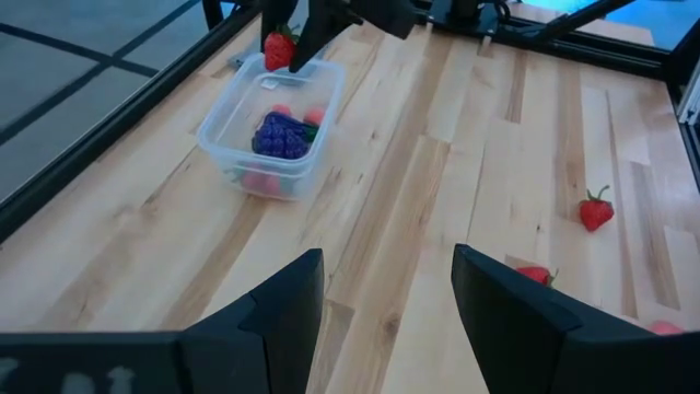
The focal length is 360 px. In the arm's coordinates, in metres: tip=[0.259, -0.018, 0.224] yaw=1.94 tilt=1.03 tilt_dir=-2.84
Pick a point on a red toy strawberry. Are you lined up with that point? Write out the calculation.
Red toy strawberry: at (280, 42)
Spot straight below the gripper: below the picture
Offset right in the picture ≈ -0.069 m
Offset up in the picture ≈ 0.264 m
Picture right, in the arm's axes = (cos(yaw), sin(yaw)) = (cos(1.94), sin(1.94)) = (-0.361, 0.933)
Picture up, in the arm's axes = (-sin(yaw), cos(yaw)) = (-0.933, -0.361)
Move = offset right × picture right + offset up × picture up = -0.069 × (-0.361, 0.933) + 0.264 × (-0.933, -0.361) = (-0.221, -0.160) m
New position = tip + move = (0.259, -0.018) + (-0.221, -0.160) = (0.038, -0.178) m
Distance to move = √((-0.221)² + (-0.160)²) = 0.273 m
Lined up (within 0.02 m)? 0.273 ≥ 0.02, so no
